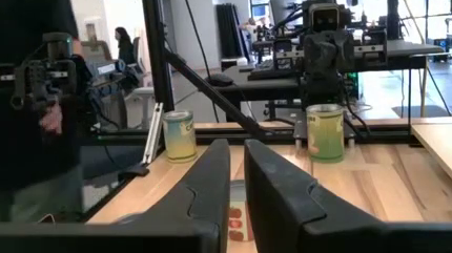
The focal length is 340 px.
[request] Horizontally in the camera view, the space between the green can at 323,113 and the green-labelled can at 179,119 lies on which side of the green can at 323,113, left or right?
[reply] left
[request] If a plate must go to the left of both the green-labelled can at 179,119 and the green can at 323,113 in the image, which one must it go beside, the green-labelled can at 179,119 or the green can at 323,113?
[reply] the green-labelled can
